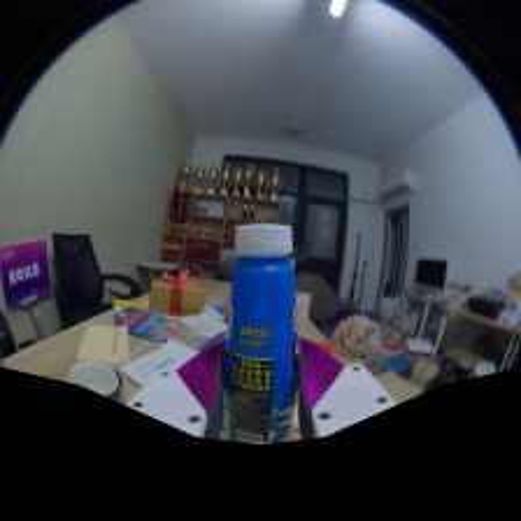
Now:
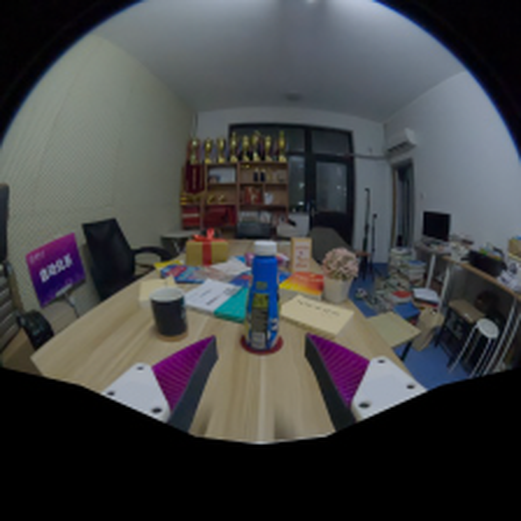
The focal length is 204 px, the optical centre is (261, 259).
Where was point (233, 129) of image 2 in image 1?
[228, 160]
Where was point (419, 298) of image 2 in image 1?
[414, 351]
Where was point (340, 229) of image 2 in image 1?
[328, 276]
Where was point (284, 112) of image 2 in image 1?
[282, 149]
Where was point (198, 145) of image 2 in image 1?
[190, 172]
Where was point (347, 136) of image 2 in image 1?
[343, 178]
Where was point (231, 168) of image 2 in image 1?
[220, 202]
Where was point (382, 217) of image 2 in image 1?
[372, 264]
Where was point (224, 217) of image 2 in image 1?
[206, 253]
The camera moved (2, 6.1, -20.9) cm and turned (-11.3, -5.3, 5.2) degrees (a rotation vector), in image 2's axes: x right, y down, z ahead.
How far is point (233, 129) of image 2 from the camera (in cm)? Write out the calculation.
Same point in image 1: (228, 160)
Lens distortion: too large to triangulate
Estimated depth ≈ 316.8 cm
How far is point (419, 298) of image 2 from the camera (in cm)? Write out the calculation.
Same point in image 1: (414, 351)
Lens distortion: too large to triangulate
Estimated depth ≈ 145.2 cm
